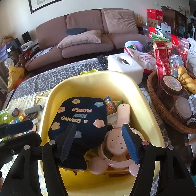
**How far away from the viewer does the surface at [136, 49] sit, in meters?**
From the lens, the surface at [136, 49] is about 0.487 m away.

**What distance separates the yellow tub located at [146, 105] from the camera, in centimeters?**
The yellow tub located at [146, 105] sits 15.4 cm from the camera.

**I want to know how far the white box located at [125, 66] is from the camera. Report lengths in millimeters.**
The white box located at [125, 66] has a depth from the camera of 347 mm.

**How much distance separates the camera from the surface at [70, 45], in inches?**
The depth of the surface at [70, 45] is 36.6 in.

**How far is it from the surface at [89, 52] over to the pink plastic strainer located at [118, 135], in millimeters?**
The estimated distance from the pink plastic strainer located at [118, 135] to the surface at [89, 52] is 1026 mm.

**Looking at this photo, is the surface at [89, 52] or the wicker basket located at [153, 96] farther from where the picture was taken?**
Between the surface at [89, 52] and the wicker basket located at [153, 96], the more distant from the lens is the surface at [89, 52].

